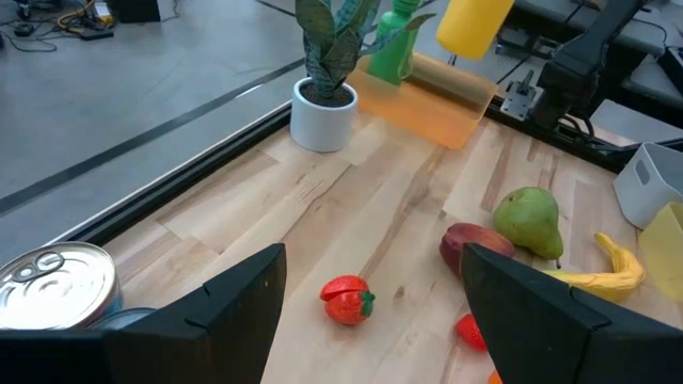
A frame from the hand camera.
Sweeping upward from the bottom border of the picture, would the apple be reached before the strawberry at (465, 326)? no
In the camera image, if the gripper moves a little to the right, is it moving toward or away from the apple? toward
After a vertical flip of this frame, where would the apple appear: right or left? right
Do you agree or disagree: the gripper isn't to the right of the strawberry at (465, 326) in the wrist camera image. agree
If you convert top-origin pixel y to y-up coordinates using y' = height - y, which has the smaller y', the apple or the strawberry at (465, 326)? the strawberry
